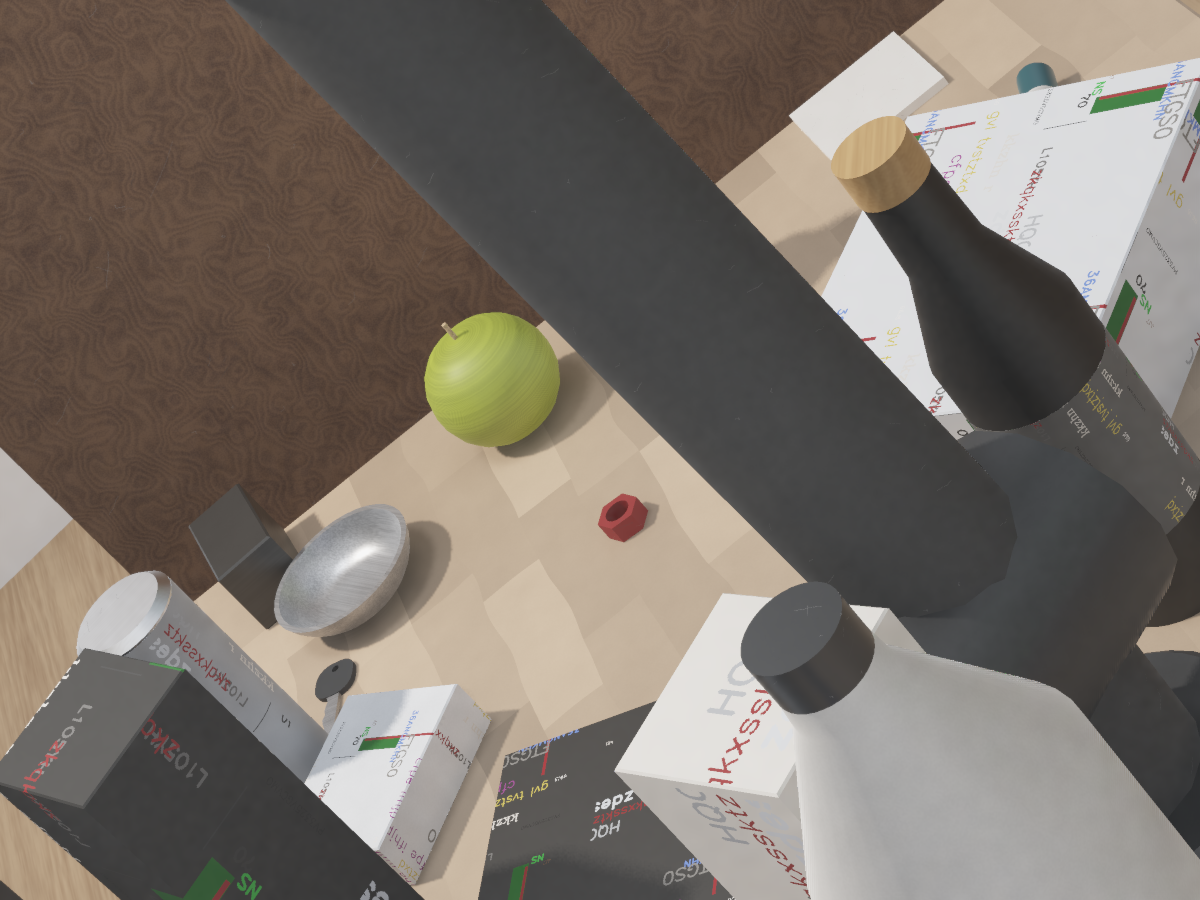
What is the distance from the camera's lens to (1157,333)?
1.239 meters

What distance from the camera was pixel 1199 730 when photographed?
3.494 ft

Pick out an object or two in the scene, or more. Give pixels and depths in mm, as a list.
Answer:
- nut (623,517): 1405 mm
- box (399,768): 1343 mm

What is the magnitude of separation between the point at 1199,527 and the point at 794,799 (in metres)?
0.308

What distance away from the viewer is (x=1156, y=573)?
1018 mm

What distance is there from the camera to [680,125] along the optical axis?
165.1cm

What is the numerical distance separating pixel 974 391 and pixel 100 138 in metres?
0.622

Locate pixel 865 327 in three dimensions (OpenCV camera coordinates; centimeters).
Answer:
(11.2, -5.2, 130.0)

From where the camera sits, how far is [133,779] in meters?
1.148

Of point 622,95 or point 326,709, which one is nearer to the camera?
point 622,95

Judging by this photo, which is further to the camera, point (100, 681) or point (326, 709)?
point (326, 709)

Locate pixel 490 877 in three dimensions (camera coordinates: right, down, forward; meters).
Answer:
(-0.045, 0.176, 1.268)

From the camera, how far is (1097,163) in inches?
50.47

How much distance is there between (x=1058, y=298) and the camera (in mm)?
1089

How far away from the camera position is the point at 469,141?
0.900 metres

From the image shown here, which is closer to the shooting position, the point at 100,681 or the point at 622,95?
the point at 622,95

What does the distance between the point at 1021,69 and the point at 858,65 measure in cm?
13.6

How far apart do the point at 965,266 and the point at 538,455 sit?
18.15 inches
